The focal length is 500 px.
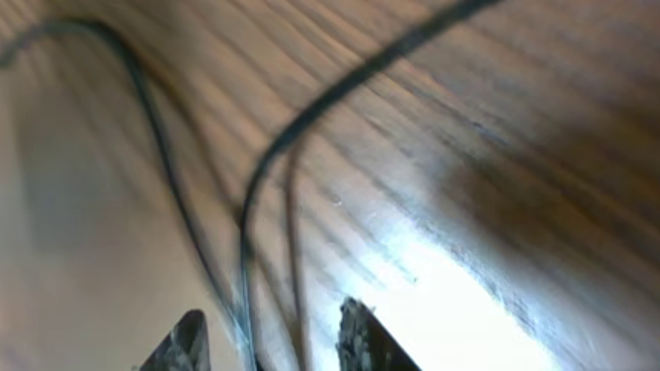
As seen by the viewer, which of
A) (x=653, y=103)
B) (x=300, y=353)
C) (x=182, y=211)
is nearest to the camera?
(x=653, y=103)

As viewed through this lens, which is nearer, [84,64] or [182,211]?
[182,211]

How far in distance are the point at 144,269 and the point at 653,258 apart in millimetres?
171

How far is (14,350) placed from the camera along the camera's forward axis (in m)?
0.312

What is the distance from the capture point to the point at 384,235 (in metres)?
0.131

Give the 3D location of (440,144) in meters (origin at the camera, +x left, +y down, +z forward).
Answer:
(-0.025, -0.010, 0.118)

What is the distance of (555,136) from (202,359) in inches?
3.14

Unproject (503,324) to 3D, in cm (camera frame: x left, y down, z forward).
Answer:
(-3.8, 3.1, 11.7)

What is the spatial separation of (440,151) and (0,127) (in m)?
0.266

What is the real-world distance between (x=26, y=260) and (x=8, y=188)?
0.045 meters

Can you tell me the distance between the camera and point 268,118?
0.147 metres

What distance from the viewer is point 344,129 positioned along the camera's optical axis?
0.132 metres

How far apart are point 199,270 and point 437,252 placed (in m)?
0.093

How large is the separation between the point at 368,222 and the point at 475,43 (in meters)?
0.051

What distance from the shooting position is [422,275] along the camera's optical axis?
4.98 inches

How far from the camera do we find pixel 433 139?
0.119m

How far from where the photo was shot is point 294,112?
5.55 inches

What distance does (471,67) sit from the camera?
0.111 metres

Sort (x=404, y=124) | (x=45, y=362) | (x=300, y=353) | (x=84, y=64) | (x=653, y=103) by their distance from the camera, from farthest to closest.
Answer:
(x=45, y=362) → (x=84, y=64) → (x=300, y=353) → (x=404, y=124) → (x=653, y=103)

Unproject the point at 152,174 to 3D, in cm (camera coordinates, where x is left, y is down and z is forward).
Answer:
(6.9, -0.4, 18.6)

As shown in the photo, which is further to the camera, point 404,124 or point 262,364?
point 262,364

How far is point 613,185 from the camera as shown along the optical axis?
10.1 cm

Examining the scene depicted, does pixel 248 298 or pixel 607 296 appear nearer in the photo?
pixel 607 296
